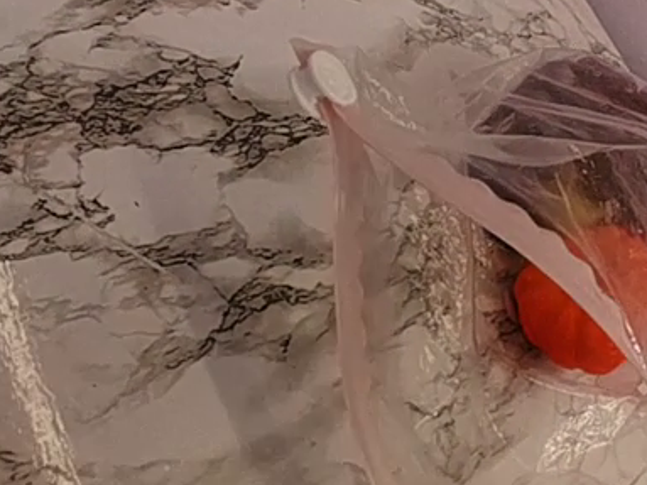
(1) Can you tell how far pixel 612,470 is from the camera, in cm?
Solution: 28.9 centimeters
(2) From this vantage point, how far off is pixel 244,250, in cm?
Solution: 22.1 centimeters
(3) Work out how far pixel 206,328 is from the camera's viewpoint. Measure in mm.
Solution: 198 millimeters
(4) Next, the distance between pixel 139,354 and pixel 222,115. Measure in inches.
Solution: 4.4 inches
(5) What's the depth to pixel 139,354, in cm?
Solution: 18.2 centimeters
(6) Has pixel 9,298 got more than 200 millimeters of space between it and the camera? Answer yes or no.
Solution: no
